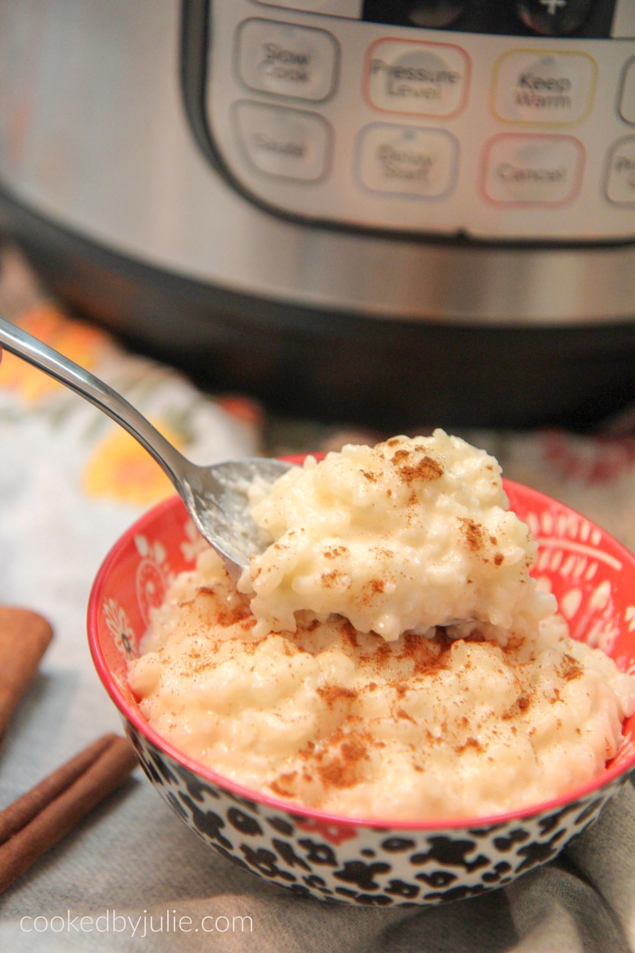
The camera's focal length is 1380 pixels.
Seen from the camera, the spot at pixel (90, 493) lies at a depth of 34.1 cm.
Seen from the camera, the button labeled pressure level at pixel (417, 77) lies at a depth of 29.3 cm.
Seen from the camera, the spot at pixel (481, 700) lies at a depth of 22.8 cm.
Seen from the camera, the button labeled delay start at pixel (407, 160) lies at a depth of 30.4 cm.
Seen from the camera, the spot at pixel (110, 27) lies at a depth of 31.7 cm.
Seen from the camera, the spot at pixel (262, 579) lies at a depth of 23.1 cm.
